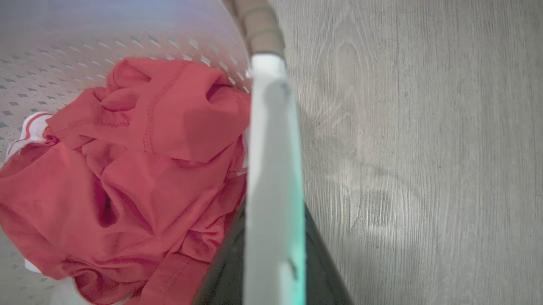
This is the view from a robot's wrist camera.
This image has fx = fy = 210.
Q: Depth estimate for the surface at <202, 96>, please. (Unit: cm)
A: 11.7cm.
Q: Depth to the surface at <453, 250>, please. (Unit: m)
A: 0.255m.
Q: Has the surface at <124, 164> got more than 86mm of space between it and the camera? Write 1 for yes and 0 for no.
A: 1
